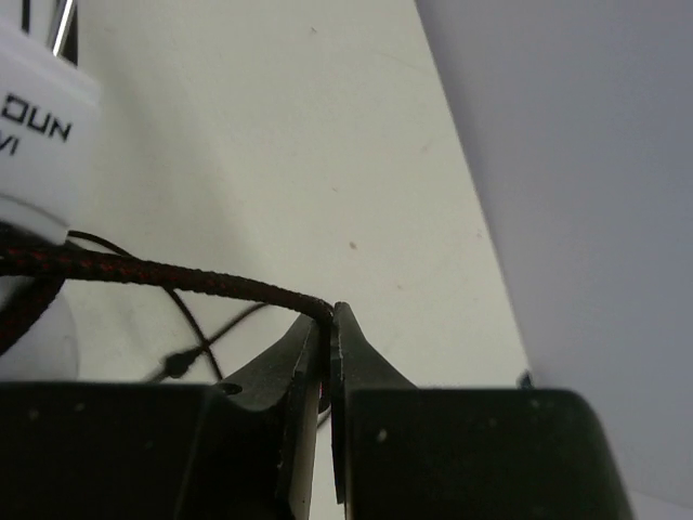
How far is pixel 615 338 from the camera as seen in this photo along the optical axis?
494 millimetres

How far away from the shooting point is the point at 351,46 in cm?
42.6

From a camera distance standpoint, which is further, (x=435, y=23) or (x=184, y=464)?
(x=435, y=23)

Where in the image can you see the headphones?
(38, 141)

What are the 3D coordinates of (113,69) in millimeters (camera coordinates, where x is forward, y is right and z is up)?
(297, -165, 139)

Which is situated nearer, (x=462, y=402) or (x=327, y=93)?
(x=462, y=402)

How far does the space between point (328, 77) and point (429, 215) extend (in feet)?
0.581

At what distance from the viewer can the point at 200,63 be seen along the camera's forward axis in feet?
1.096

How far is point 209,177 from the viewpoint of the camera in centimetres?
33.0

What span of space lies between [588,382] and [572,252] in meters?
0.180

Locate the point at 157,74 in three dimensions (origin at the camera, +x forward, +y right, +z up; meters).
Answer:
(0.314, -0.142, 0.144)

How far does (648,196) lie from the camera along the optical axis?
41.4 cm

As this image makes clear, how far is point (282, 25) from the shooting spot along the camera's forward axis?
38.1 centimetres

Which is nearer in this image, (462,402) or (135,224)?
(462,402)

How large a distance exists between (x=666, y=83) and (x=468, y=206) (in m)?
0.214

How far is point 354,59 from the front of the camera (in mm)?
428

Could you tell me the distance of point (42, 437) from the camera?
0.031m

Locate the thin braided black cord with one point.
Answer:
(162, 271)

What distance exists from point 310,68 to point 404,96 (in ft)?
0.393
